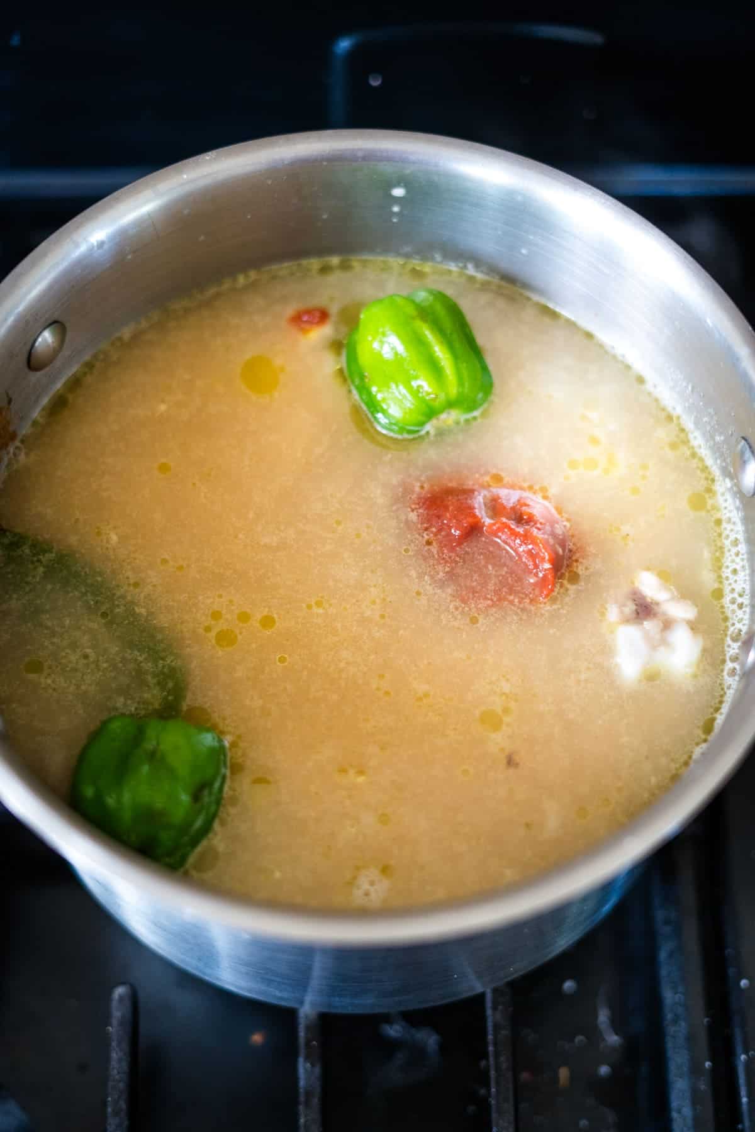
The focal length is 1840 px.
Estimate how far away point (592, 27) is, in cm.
68.4
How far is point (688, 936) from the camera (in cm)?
57.3
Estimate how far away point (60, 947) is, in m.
0.581
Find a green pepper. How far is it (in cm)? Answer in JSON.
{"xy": [151, 785], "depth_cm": 51.6}
